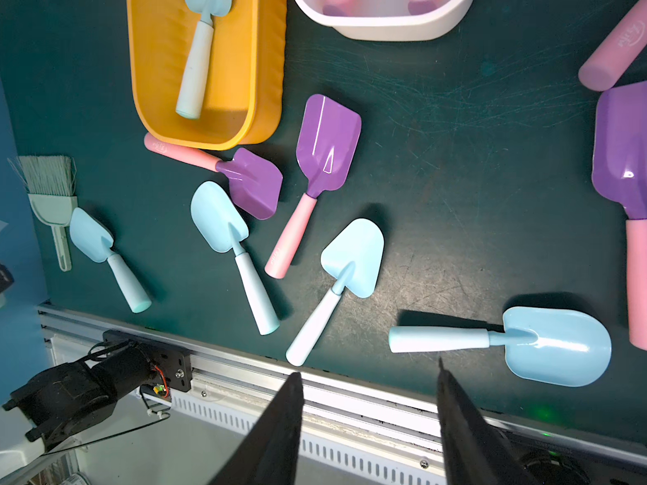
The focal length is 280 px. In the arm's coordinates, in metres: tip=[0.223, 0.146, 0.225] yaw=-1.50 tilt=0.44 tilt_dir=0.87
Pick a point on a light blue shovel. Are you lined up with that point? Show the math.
Light blue shovel: at (558, 344)
Going straight down, the gripper lands at: (431, 253)
Offset right in the picture ≈ 0.122 m
Offset up in the picture ≈ -0.072 m
Picture right, in the arm's axes = (cos(yaw), sin(yaw)) = (cos(-1.50), sin(-1.50)) = (0.071, -0.997)
Picture up, in the arm's axes = (-sin(yaw), cos(yaw)) = (0.997, 0.071)
Move = offset right * picture right + offset up * picture up = 0.122 * (0.071, -0.997) + (-0.072) * (0.997, 0.071) = (-0.063, -0.127) m
New position = tip + move = (0.223, 0.146) + (-0.063, -0.127) = (0.160, 0.019) m
Distance to move = sqrt((-0.063)^2 + (-0.127)^2) = 0.142 m
Lined up (within 0.02 m)? 0.142 >= 0.02, so no
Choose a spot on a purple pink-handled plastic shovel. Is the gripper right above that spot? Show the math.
Purple pink-handled plastic shovel: at (331, 123)
Going straight down, the gripper lands at: (431, 253)
Offset right in the picture ≈ -0.105 m
Offset up in the picture ≈ 0.127 m
Picture right, in the arm's axes = (cos(yaw), sin(yaw)) = (cos(-1.50), sin(-1.50)) = (0.071, -0.997)
Picture up, in the arm's axes = (-sin(yaw), cos(yaw)) = (0.997, 0.071)
Move = offset right * picture right + offset up * picture up = -0.105 * (0.071, -0.997) + 0.127 * (0.997, 0.071) = (0.119, 0.114) m
New position = tip + move = (0.223, 0.146) + (0.119, 0.114) = (0.342, 0.260) m
Distance to move = sqrt(0.119^2 + 0.114^2) = 0.165 m
Lined up (within 0.02 m)? 0.165 >= 0.02, so no
